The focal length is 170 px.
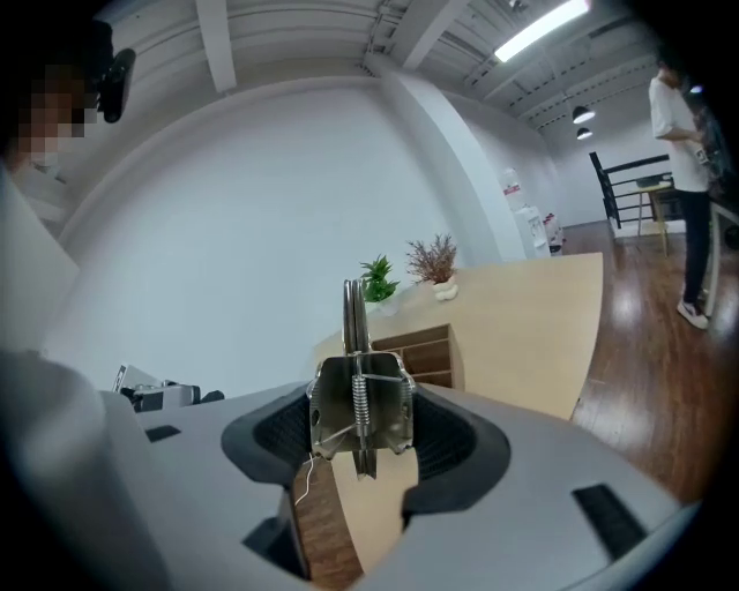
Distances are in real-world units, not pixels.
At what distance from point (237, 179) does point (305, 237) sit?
562 millimetres

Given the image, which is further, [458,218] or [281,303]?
[458,218]

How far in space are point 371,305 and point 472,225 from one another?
3.384 ft

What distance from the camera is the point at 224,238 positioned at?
2.517 ft

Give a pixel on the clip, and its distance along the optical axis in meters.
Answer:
(358, 393), 0.098 meters

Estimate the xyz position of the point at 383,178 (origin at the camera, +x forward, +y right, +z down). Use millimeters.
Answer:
(1063, 111, -813)

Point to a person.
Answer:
[680, 140]

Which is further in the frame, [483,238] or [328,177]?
[483,238]

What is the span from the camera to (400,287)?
3.622 feet

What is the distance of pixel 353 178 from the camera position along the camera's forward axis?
3.256ft

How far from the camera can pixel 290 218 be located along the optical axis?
882 millimetres

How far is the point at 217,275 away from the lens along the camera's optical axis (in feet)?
2.510

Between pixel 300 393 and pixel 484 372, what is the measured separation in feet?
1.144

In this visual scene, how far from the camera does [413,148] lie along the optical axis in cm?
115.3

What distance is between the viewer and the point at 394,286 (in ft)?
2.619

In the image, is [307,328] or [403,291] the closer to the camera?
[307,328]

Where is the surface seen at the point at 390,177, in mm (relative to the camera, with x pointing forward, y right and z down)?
(1081, 162, -839)

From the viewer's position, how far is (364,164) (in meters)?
1.014

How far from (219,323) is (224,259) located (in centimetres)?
35.1
